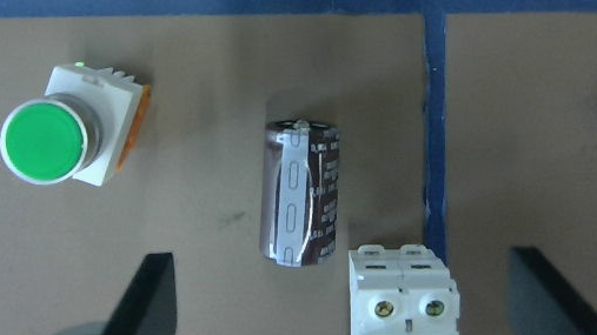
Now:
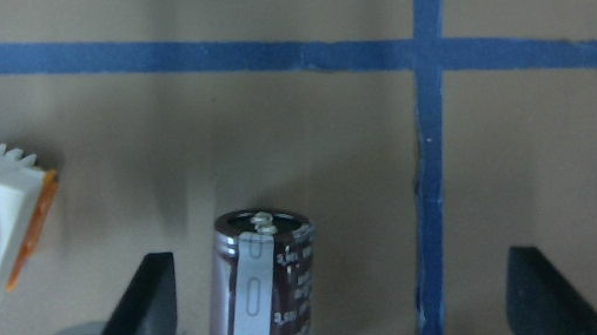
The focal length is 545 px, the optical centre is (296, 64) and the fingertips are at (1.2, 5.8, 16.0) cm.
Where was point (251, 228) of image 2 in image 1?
[292, 127]
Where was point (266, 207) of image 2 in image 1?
[304, 118]
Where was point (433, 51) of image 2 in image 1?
out of view
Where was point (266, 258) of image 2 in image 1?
[303, 146]
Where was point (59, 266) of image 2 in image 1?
[151, 159]
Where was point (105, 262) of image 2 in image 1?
[185, 158]
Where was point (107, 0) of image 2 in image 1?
out of view
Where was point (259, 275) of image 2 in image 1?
[298, 159]
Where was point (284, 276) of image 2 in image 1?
[316, 161]
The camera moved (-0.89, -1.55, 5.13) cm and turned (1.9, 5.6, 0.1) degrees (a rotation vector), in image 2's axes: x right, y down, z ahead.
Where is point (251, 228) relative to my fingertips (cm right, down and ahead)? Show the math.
In image 1: (292, 127)
Lens distortion: small
Corrected for the turn = (292, 127) rotated by (-1.9, -5.6, -0.1) degrees = (239, 146)
Disparity in y = 146 - 228 = -82 px
Pixels from centre = 146 - 64 = 82 px
Depth = (focal length × move down - pixels from centre × move ahead) / disparity = (545 × (-1.55) - 82 × 5.13) / (-82) = (-844.75 - 420.66) / (-82) = -1265.41 / (-82) = 15.4 cm
Right of the camera = (x - centre x) × depth / focal length = (251 - 296) × 15.4 / 545 = -1.3 cm
Down from the camera = (y - centre y) × depth / focal length = (228 - 64) × 15.4 / 545 = 4.6 cm
From the fingertips = (right, down, depth) - fingertips = (-1.3, 4.6, 15.4) - (1.2, 5.8, 16.0) = (-2.5, -1.2, -0.6) cm
Between the fingers? maybe
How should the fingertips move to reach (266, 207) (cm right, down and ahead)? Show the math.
In image 1: (304, 118)
Lens distortion: small
Corrected for the turn = (304, 118) rotated by (-1.9, -5.6, -0.1) degrees = (251, 137)
Disparity in y = 137 - 207 = -70 px
Pixels from centre = 137 - 64 = 73 px
Depth = (focal length × move down - pixels from centre × move ahead) / disparity = (545 × (-1.55) - 73 × 5.13) / (-70) = (-844.75 - 374.49) / (-70) = -1219.24 / (-70) = 17.4 cm
Right of the camera = (x - centre x) × depth / focal length = (266 - 296) × 17.4 / 545 = -1.0 cm
Down from the camera = (y - centre y) × depth / focal length = (207 - 64) × 17.4 / 545 = 4.6 cm
From the fingertips = (right, down, depth) - fingertips = (-1.0, 4.6, 17.4) - (1.2, 5.8, 16.0) = (-2.2, -1.2, 1.4) cm
Between the fingers? maybe
